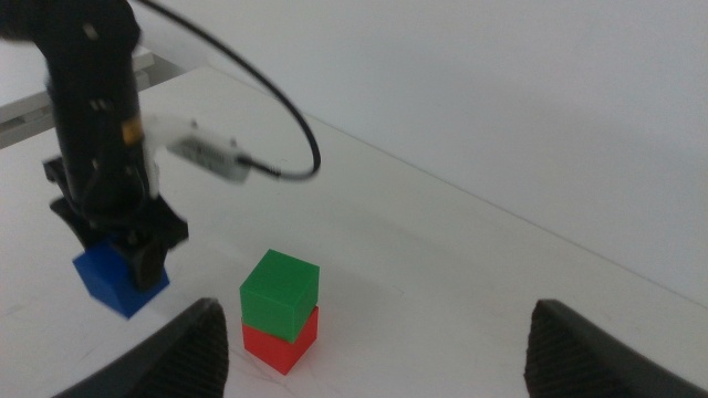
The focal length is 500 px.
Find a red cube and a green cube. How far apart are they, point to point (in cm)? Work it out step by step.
Red cube: at (279, 353), depth ≈ 45.4 cm
Green cube: at (281, 285), depth ≈ 42.0 cm
Gap in the image plane ≈ 6.7 cm
Depth gap = 45.4 − 42.0 = 3.4 cm
Straight-line distance = √(gap in the image plane² + depth gap²) = √(6.7² + 3.4²) = 7.5 cm
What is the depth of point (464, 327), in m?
0.53
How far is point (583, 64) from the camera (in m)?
0.52
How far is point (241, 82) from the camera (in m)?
0.85
